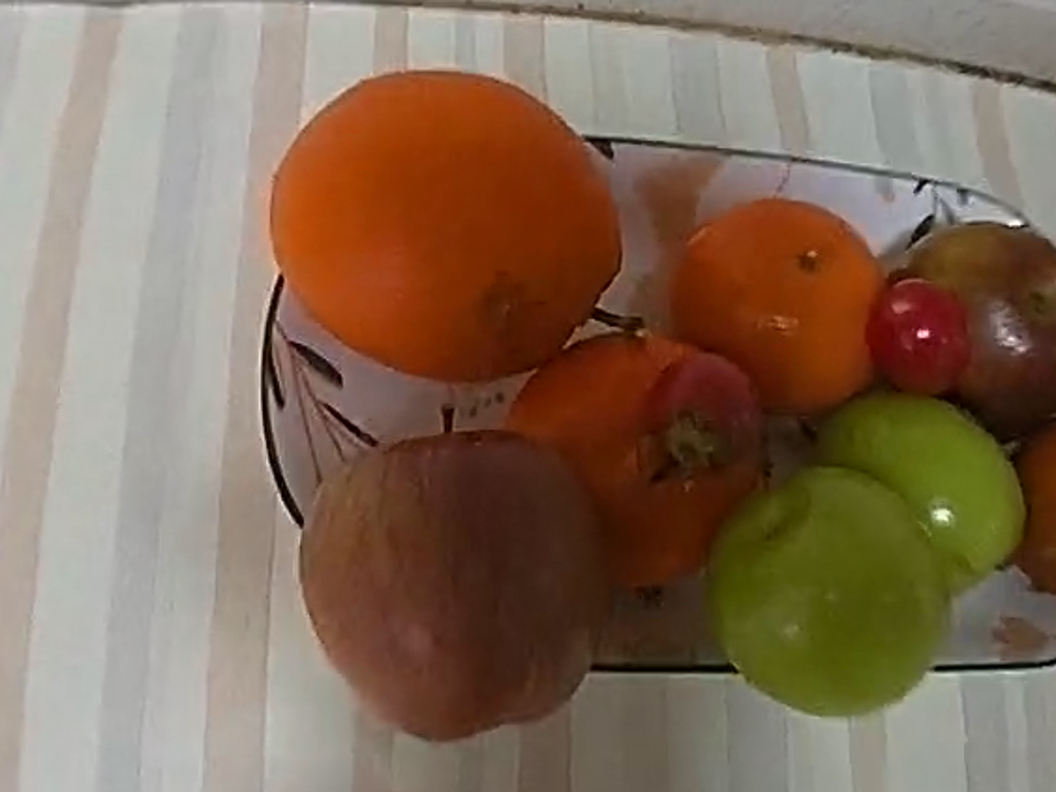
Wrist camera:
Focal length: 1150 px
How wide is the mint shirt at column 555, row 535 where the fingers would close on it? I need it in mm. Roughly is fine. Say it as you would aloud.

not visible

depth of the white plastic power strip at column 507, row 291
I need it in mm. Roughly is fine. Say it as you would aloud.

white plastic power strip not found

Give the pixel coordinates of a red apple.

column 452, row 578

